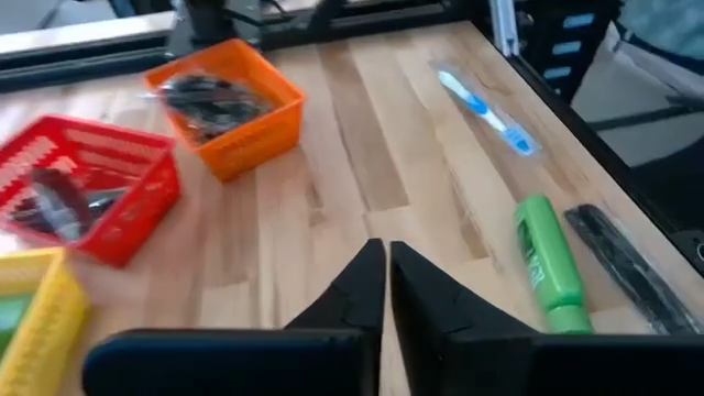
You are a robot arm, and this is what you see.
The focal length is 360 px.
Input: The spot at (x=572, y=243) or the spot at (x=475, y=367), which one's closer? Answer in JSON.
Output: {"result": "spot at (x=475, y=367)"}
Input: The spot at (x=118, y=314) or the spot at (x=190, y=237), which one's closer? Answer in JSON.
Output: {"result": "spot at (x=118, y=314)"}
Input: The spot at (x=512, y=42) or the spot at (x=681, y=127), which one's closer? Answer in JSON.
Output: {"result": "spot at (x=512, y=42)"}
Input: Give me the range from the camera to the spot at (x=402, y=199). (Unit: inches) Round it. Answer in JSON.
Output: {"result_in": 12}
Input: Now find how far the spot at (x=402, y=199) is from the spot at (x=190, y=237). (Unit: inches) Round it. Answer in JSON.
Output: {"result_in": 7}
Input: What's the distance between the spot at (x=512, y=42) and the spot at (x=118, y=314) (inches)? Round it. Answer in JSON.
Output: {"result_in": 20}
